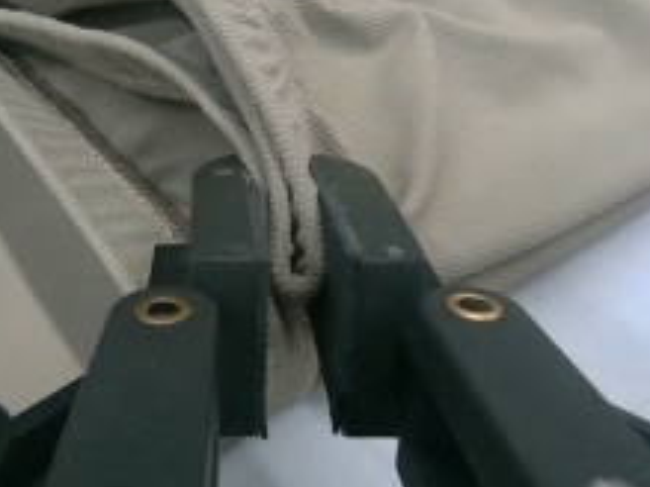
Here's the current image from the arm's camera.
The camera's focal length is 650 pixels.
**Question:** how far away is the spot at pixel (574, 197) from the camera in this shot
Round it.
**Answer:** 14 cm.

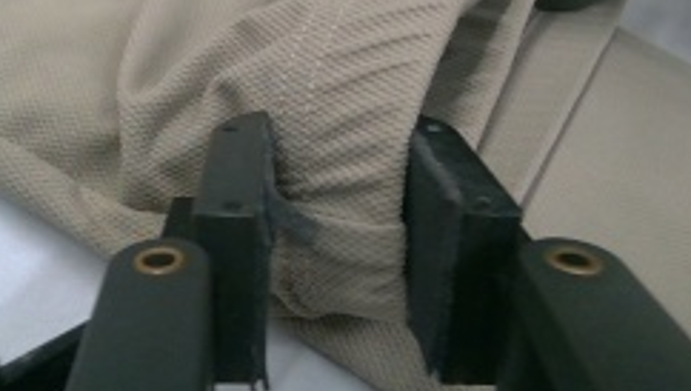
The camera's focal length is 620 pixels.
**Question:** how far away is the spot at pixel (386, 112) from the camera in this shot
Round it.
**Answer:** 10 cm.

